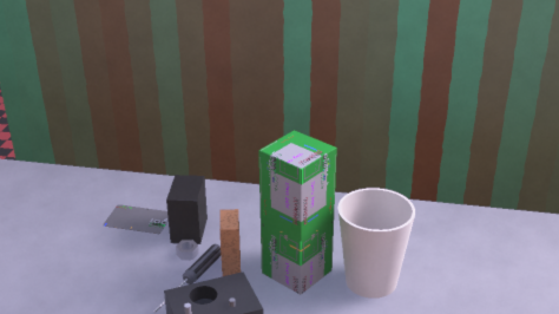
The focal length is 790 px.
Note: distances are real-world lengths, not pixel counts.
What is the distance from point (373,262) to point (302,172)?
143 mm

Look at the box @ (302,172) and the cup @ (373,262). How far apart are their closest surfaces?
7 mm

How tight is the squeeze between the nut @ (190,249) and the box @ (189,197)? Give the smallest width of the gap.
7 mm

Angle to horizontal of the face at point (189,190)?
0°

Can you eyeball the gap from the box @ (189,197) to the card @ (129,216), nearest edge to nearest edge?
12 mm

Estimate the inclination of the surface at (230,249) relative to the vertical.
0°

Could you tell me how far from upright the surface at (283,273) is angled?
0°

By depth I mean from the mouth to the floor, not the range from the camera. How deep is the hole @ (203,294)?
20 mm

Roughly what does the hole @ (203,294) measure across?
32 mm

